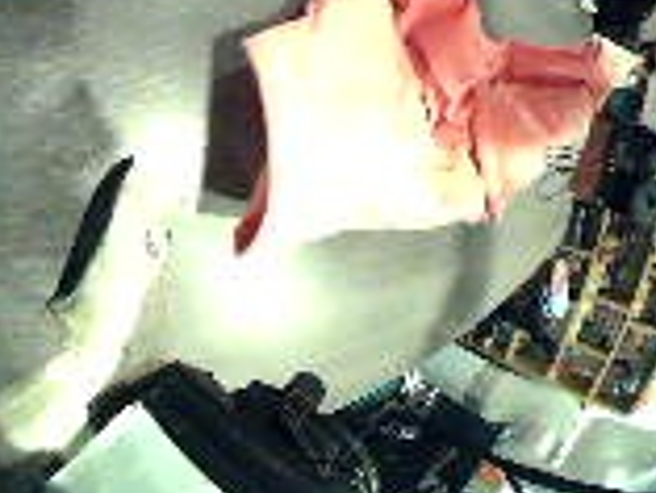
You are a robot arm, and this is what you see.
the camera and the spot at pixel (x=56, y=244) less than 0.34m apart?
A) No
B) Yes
B
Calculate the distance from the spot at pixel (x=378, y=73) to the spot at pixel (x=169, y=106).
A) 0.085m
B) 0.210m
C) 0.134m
C
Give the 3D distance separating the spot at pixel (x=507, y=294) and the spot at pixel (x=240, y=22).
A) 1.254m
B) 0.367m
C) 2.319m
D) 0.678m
D
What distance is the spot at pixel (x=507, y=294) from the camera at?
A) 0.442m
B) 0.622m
B
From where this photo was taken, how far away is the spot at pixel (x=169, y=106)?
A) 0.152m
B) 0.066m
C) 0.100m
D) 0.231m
A
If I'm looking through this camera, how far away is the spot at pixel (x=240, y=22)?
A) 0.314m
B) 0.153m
B
